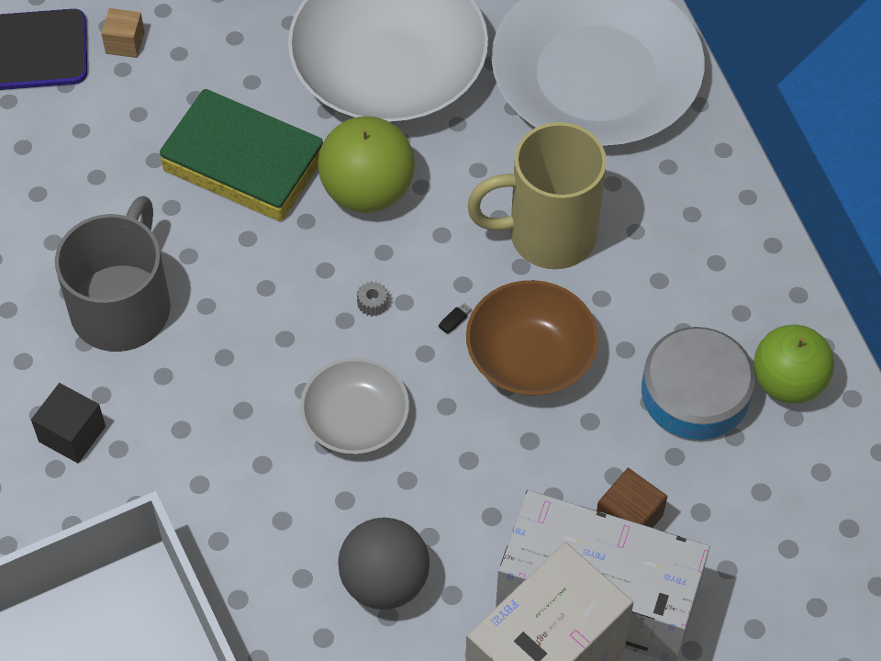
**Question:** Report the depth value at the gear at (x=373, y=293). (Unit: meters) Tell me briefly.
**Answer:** About 1.68 m from the camera.

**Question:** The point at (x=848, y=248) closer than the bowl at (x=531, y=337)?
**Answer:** No

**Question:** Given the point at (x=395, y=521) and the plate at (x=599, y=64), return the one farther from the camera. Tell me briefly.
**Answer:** My answer is the plate at (x=599, y=64).

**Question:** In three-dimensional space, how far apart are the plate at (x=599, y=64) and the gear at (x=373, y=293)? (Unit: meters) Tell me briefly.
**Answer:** 0.30 m or so.

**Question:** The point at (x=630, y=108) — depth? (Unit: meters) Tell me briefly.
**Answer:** Approximately 1.78 m.

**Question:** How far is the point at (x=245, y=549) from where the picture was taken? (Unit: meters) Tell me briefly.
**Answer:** It's about 1.58 m away.

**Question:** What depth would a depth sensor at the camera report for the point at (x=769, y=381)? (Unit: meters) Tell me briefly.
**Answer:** It's 1.61 m away.

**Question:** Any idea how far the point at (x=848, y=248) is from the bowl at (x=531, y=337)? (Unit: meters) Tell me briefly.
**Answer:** Roughly 0.95 m in a straight line.

